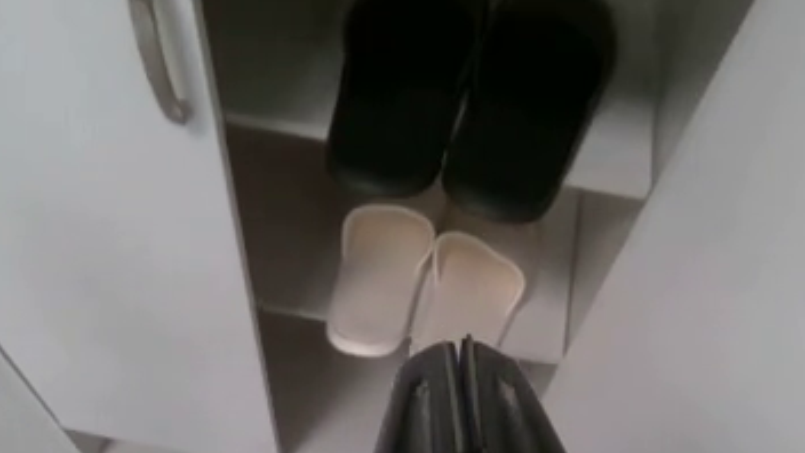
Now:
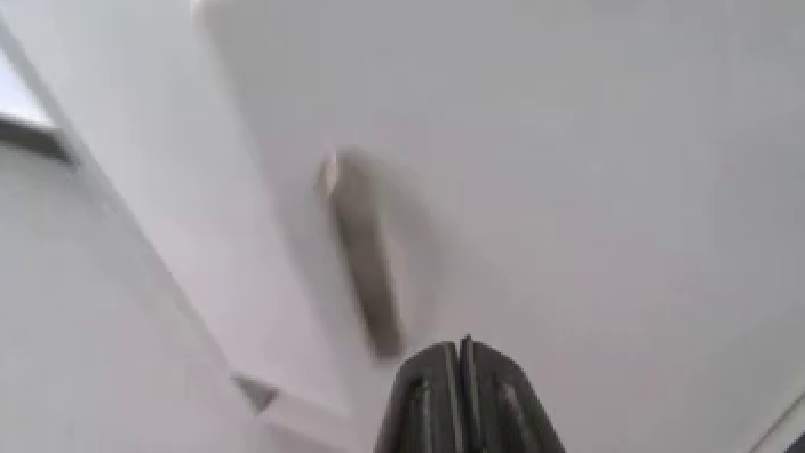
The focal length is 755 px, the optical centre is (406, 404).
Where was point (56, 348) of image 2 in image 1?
out of view
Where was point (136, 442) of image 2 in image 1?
out of view
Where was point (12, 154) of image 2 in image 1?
out of view
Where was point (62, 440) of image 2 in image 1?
out of view
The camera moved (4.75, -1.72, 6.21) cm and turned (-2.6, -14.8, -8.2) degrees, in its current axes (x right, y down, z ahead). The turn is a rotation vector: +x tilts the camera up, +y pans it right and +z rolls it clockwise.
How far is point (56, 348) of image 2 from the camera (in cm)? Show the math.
Match in image 1: out of view, so can't triangulate
Depth ≈ 112.8 cm
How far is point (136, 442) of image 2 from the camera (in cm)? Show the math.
Match in image 1: out of view, so can't triangulate
Depth ≈ 105.3 cm
